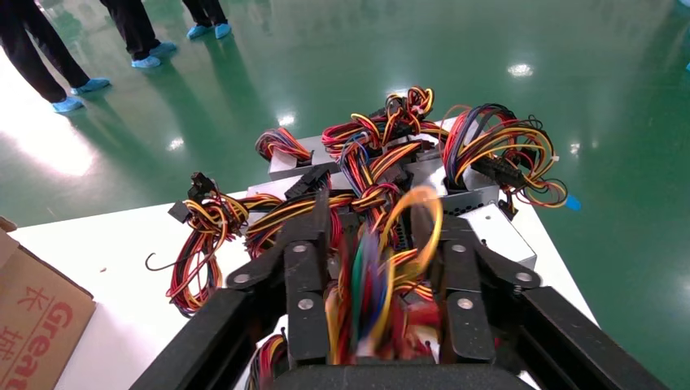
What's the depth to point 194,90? roughly 261.1 centimetres
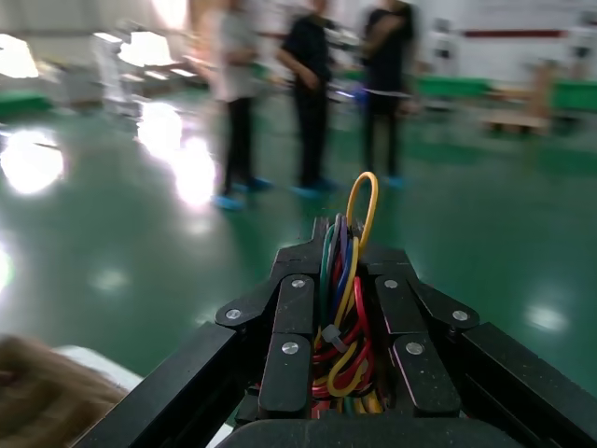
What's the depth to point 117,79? roughly 585.0 centimetres
